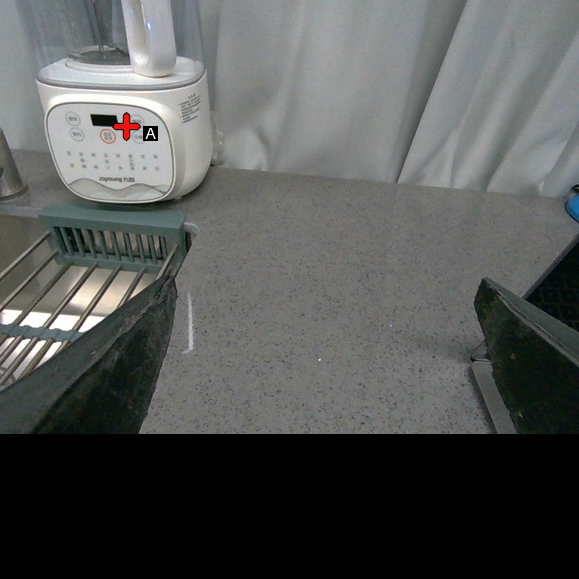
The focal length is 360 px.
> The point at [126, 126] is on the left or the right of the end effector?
left
